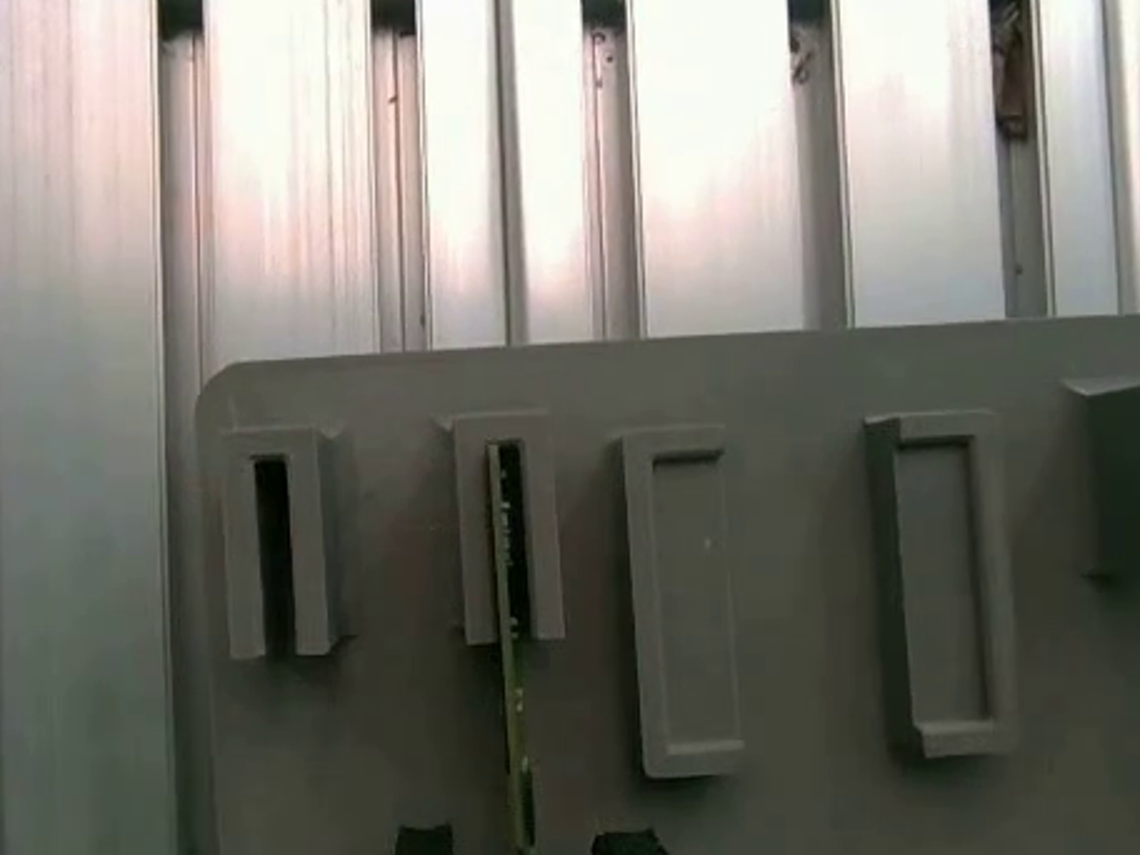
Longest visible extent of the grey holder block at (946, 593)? ~5.8 cm
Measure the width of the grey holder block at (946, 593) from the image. ~2.1 cm
